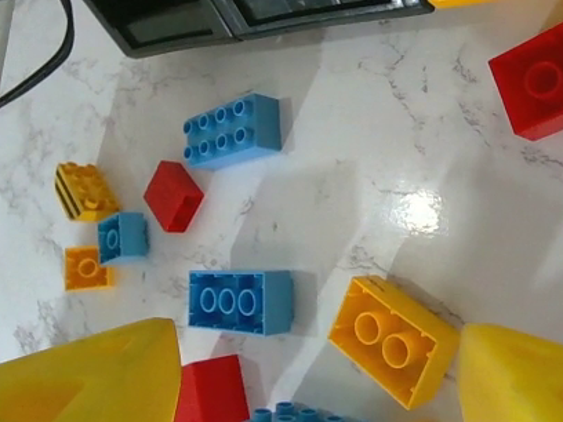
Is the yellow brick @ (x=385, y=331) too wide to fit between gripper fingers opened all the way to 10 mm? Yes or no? yes
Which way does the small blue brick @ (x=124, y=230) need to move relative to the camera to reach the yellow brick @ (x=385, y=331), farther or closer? closer
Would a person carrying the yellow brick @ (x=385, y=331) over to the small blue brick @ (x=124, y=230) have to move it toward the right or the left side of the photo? left
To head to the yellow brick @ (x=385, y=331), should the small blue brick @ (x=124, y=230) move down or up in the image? down
